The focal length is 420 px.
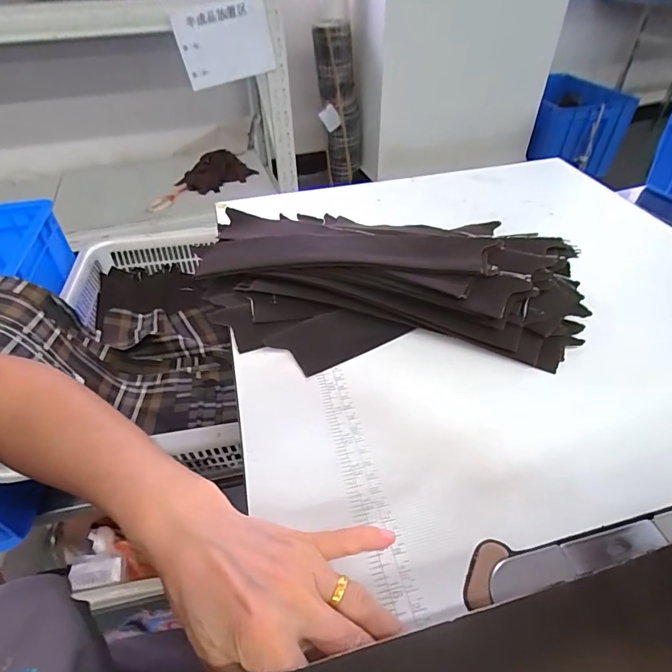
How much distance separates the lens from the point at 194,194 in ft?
5.88

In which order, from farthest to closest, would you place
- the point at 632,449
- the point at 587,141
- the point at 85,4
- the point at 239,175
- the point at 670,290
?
the point at 587,141 → the point at 239,175 → the point at 85,4 → the point at 670,290 → the point at 632,449

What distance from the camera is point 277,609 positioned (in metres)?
0.19

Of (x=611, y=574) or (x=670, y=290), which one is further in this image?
(x=670, y=290)

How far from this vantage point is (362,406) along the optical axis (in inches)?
12.93

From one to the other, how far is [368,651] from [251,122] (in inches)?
88.64

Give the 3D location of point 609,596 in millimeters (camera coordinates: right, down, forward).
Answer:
(145, 138, 224)

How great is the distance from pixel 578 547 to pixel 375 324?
0.22 m

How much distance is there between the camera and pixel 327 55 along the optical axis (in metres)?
1.85

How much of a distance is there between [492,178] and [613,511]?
49.6cm

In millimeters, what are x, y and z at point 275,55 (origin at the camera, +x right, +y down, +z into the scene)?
(-223, -1029, 1548)

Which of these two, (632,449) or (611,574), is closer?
(611,574)

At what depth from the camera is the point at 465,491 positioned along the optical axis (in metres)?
0.28

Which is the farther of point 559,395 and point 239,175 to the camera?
point 239,175

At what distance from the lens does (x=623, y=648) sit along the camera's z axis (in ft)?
0.69

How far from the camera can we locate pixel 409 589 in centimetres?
23.8

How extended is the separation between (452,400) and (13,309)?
505 millimetres

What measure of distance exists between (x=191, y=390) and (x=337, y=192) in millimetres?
349

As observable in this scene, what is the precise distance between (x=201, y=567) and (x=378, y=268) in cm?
27.1

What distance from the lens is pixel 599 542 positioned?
253 mm

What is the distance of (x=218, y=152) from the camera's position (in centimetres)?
192.2

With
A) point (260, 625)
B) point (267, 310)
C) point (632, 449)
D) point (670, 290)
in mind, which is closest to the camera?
point (260, 625)

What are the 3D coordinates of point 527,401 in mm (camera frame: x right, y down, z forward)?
(148, 51, 327)
